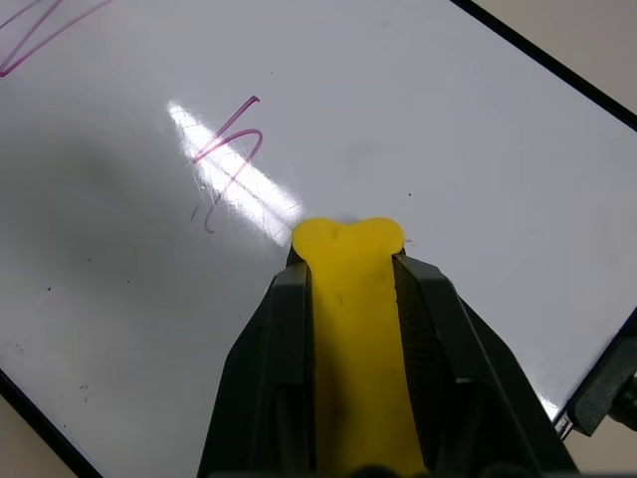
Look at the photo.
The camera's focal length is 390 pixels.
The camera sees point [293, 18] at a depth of 0.141 metres.
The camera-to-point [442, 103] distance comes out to 0.136 metres.
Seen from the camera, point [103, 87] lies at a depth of 0.135 metres.
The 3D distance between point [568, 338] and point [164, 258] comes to 0.127 metres.
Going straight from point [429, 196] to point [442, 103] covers 0.034 metres.
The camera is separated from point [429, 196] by 0.131 metres.
